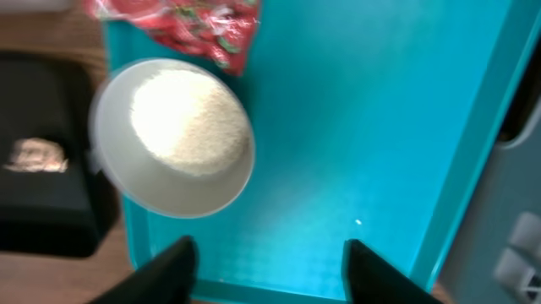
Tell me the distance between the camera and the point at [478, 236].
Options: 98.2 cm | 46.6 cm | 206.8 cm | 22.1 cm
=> 22.1 cm
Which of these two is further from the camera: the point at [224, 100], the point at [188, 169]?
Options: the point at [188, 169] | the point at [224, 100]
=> the point at [188, 169]
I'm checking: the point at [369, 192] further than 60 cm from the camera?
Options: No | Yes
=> No
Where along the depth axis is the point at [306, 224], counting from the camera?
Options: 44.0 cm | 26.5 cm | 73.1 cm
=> 26.5 cm
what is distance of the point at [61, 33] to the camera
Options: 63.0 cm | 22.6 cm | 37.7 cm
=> 22.6 cm
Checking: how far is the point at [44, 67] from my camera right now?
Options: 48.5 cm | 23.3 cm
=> 23.3 cm
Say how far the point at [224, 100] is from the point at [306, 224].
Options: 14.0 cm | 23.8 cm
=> 14.0 cm
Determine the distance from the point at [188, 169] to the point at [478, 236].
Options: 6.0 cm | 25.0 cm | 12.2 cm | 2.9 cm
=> 25.0 cm
